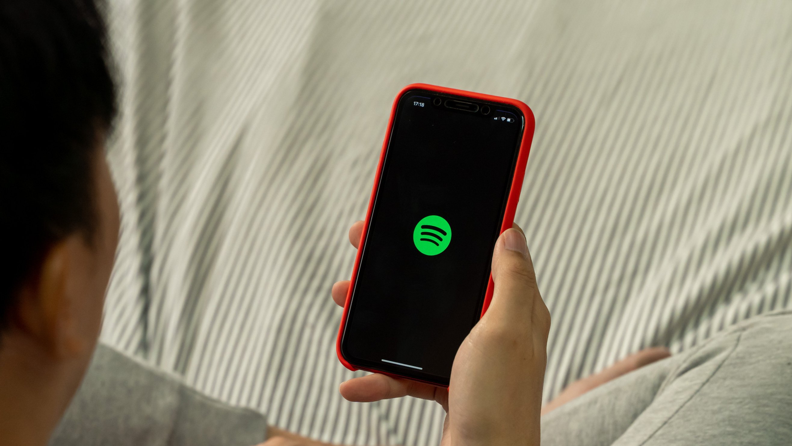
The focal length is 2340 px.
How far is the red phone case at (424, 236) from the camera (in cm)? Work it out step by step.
Opposite edges: (469, 92), (401, 376)
Real span: about 13.9 cm
Apparent span = sqrt((469 - 401)^2 + (376 - 92)^2) = 292 px
Depth = focal length * real span / apparent span = 2340 * 13.9 / 292 = 111.4 cm
